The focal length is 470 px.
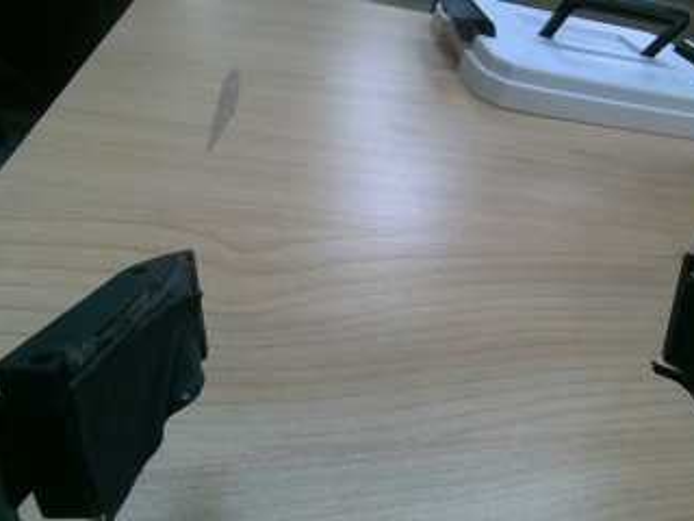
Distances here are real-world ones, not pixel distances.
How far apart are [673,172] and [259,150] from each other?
0.295 meters

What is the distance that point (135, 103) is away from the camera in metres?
0.286

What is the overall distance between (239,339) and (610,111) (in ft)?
1.096

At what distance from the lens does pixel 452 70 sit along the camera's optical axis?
40.5 centimetres

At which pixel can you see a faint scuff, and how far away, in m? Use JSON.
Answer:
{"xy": [222, 105], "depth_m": 0.299}

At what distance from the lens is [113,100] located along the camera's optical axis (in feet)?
0.933

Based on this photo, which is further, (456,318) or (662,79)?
(662,79)

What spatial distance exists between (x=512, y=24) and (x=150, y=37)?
0.294 meters

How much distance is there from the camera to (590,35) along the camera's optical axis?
42.2 cm

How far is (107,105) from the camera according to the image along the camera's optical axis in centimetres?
28.1

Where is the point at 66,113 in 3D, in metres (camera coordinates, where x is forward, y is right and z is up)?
(0.268, -0.152, 0.080)

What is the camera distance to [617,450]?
0.519ft

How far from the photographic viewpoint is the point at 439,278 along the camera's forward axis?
0.691 ft

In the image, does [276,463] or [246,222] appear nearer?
[276,463]

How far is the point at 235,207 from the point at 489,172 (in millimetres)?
154

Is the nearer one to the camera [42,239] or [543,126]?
[42,239]

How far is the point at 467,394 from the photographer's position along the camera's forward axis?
0.553ft

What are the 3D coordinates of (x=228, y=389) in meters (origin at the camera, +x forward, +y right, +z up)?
(0.160, -0.039, -0.043)
